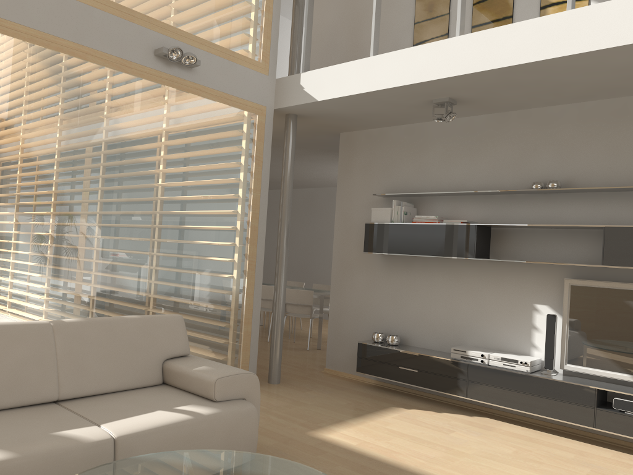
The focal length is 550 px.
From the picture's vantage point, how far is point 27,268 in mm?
3703

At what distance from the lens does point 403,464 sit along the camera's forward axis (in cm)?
351

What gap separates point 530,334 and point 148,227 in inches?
130

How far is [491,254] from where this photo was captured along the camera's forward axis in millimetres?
4958

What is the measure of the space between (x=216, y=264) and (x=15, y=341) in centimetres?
217

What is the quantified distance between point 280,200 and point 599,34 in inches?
122

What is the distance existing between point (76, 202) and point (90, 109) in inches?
27.0

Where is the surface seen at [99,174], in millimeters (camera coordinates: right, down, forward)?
(-1610, -470, 4062)

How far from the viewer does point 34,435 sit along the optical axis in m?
2.43

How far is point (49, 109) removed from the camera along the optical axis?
3.78 metres

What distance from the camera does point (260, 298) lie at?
531cm

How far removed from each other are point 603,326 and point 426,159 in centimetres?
222

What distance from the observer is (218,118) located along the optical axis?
192 inches

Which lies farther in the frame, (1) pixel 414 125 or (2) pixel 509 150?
(1) pixel 414 125

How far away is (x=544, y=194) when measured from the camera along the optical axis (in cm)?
468

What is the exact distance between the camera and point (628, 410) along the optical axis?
12.9 feet

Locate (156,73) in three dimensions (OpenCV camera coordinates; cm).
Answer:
(-128, -131, 440)

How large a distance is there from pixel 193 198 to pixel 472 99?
2.52 metres

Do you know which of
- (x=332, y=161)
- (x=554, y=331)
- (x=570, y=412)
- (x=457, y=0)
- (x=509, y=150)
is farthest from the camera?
(x=332, y=161)

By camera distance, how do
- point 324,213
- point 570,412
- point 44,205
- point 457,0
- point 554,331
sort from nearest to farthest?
point 44,205 < point 570,412 < point 554,331 < point 457,0 < point 324,213

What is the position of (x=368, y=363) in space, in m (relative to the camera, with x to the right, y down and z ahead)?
(0.52, 1.24, 5.41)

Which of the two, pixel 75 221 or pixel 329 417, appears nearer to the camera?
pixel 75 221

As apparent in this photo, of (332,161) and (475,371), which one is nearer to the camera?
(475,371)
